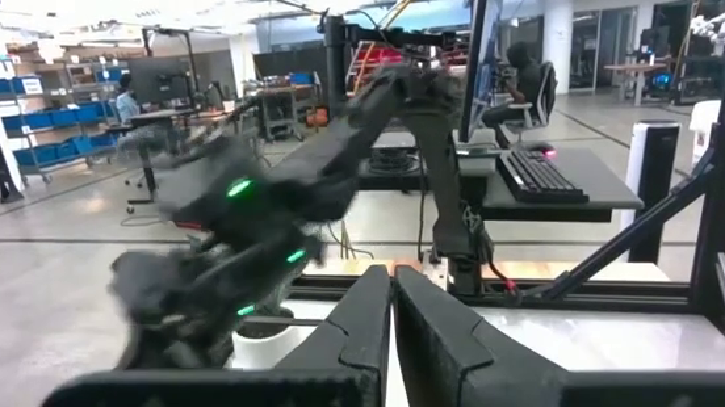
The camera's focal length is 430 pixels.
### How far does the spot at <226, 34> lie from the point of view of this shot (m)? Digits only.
5.253

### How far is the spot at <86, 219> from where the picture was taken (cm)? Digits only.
426.6

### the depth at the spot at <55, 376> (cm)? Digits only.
202.5

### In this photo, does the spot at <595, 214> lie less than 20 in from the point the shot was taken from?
nope

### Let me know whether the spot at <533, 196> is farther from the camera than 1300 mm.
nope

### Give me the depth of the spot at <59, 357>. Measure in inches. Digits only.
85.1

